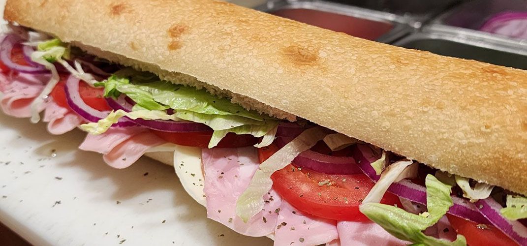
Roughly how long would you say the red tomato @ 322,193 is? No need to be exact. Reply in plain English.
The longest visible dimension of the red tomato @ 322,193 is 7 centimeters.
What would a ruler say the sliced red onion @ 414,188 is, lengthwise? No need to be exact. Reply in plain English.
Physically, the sliced red onion @ 414,188 is about 6 centimeters in length.
If I drew a straight line from the red tomato @ 322,193 to the sliced red onion @ 414,188, how long would it be? No need to be exact. Reply in plain English.
A straight line from the red tomato @ 322,193 to the sliced red onion @ 414,188 would be 4 centimeters long.
